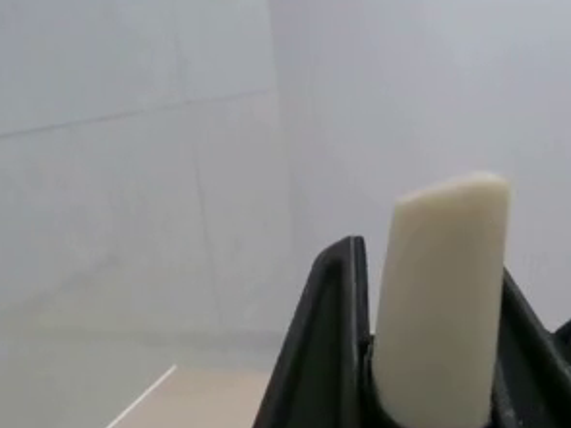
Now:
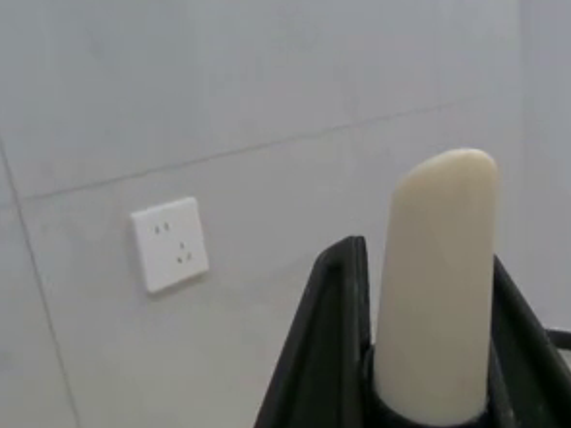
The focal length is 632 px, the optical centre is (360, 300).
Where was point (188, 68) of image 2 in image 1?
out of view
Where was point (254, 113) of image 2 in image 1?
out of view
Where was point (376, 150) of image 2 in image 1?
[116, 157]
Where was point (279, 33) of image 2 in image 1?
out of view
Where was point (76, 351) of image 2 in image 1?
out of view
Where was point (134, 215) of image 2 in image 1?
out of view
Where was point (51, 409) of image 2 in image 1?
out of view
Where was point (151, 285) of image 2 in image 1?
out of view
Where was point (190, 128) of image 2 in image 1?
out of view
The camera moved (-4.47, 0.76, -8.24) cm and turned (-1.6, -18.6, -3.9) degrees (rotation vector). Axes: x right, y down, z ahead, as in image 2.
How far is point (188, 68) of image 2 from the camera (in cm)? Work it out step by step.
In image 1: out of view, so can't triangulate
Depth: about 58.1 cm
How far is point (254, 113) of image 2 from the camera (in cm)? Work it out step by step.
In image 1: out of view, so can't triangulate
Depth: about 65.6 cm
